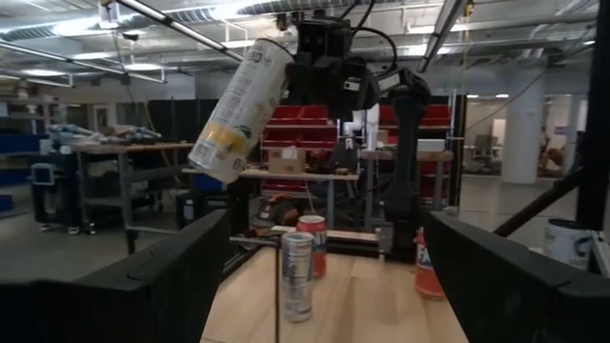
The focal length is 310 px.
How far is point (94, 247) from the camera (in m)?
2.970
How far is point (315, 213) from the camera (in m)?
3.161
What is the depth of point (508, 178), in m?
4.843
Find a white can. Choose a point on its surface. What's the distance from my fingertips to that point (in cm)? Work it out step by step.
Where the fingertips would meet: at (335, 228), depth ≈ 11.0 cm
White can: at (297, 241), depth ≈ 49.1 cm
Forward = object depth - fingertip depth = 49.1 - 11.0 = 38.1 cm
Right of the fingertips ≈ -2.5 cm
Down from the fingertips ≈ 8.8 cm
Total distance = sqrt(forward^2 + right^2 + down^2) = sqrt(38.1^2 + (-2.5)^2 + 8.8^2) = 39.2 cm
